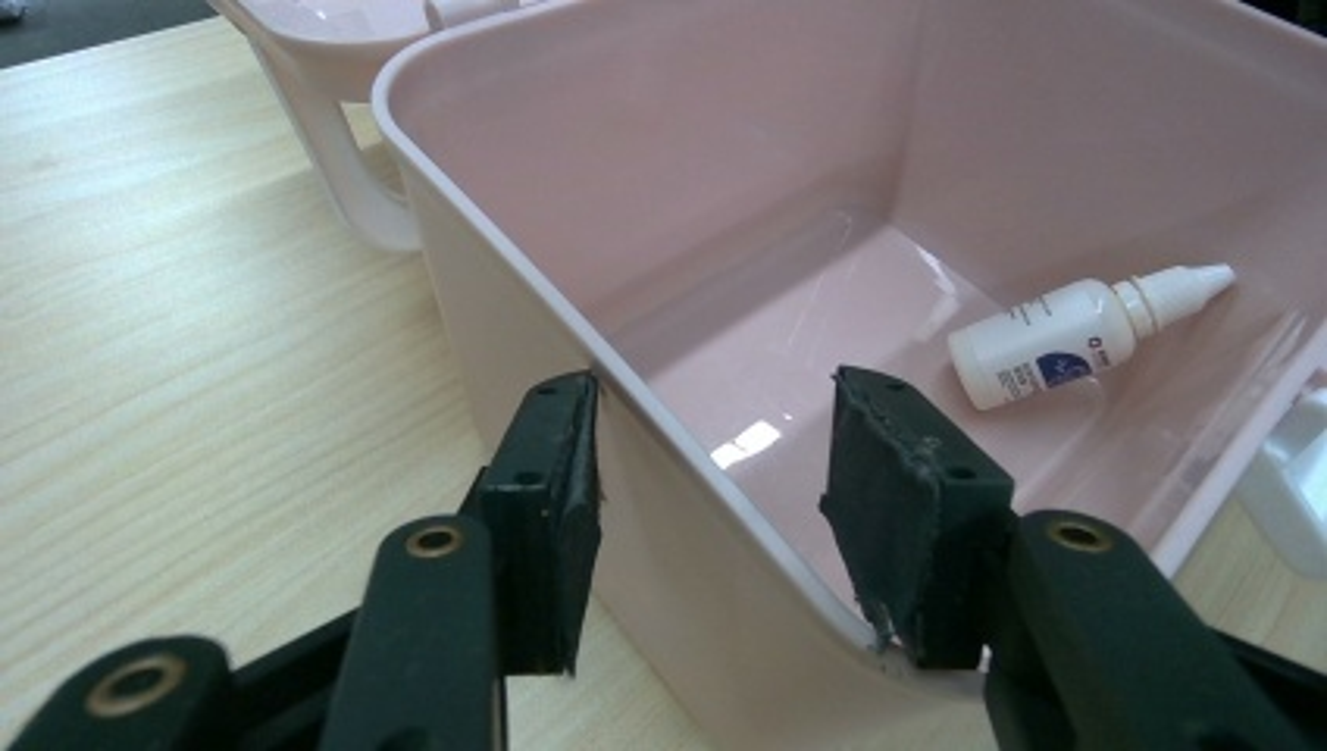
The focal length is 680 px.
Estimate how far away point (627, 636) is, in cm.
19.5
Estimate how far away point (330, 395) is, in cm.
23.4
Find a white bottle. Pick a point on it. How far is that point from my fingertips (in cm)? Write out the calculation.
Where the fingertips would meet: at (721, 421), depth ≈ 11.4 cm
White bottle: at (1065, 336), depth ≈ 22.5 cm
Forward = object depth - fingertip depth = 22.5 - 11.4 = 11.1 cm
Right of the fingertips ≈ 12.4 cm
Down from the fingertips ≈ -2.1 cm
Total distance = √(forward² + right² + down²) = √(11.1² + 12.4² + (-2.1)²) = 16.8 cm
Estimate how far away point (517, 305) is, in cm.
12.1
